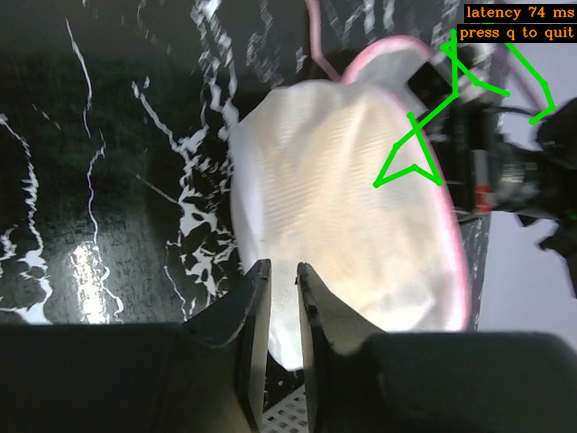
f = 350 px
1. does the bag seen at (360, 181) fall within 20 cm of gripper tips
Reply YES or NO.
YES
